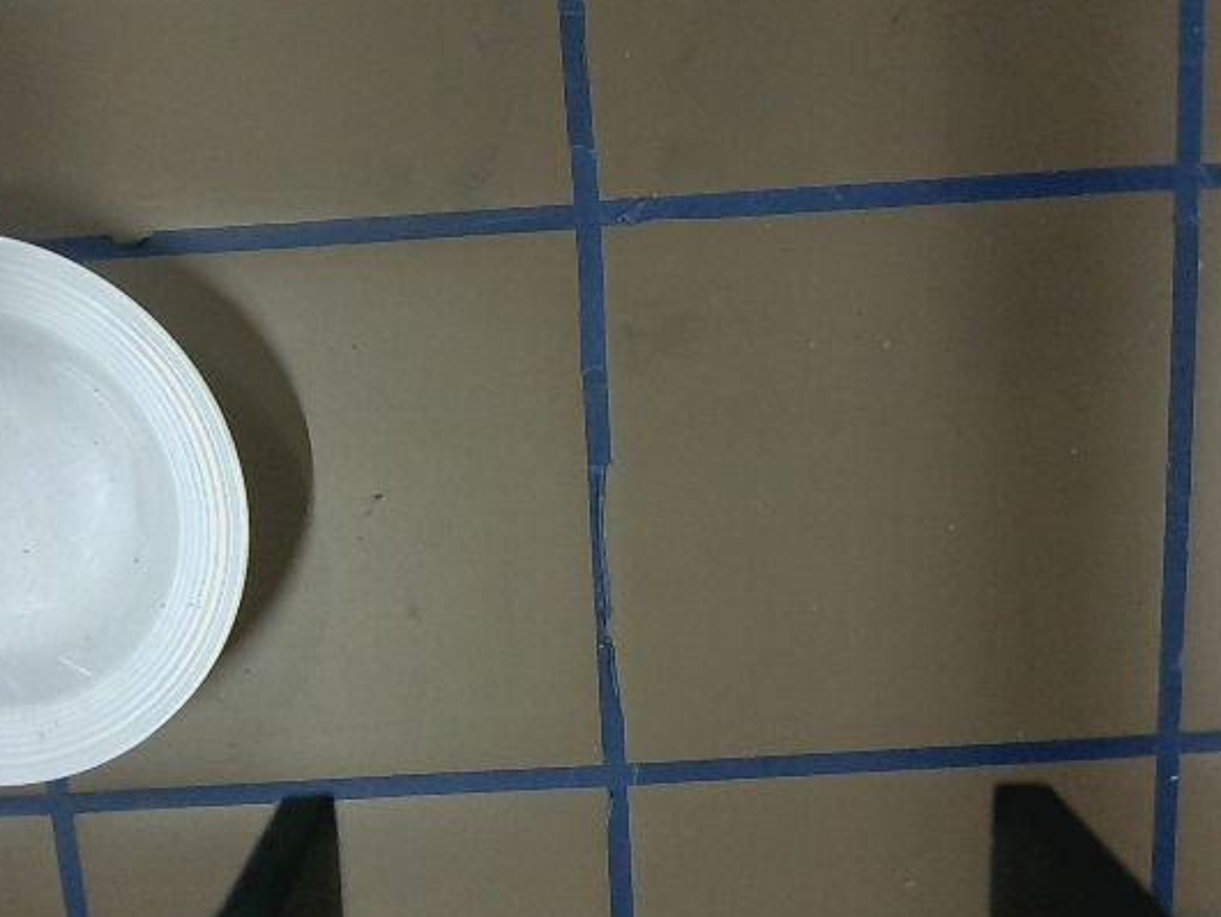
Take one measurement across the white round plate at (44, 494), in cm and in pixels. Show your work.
Physical size ~ 21.4 cm
Edges: (42, 249), (42, 779)
Size in pixels = 779 - 249 = 530 px
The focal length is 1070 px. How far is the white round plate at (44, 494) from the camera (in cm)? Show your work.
Distance from the camera = focal length * physical size / size in pixels = 1070 * 21.4 / 530 = 43.2 cm
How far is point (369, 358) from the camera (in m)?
0.439
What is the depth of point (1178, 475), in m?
0.444
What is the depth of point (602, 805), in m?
0.469
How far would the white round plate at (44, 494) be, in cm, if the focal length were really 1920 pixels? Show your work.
Distance from the camera = focal length * physical size / size in pixels = 1920 * 21.4 / 530 = 77.5 cm
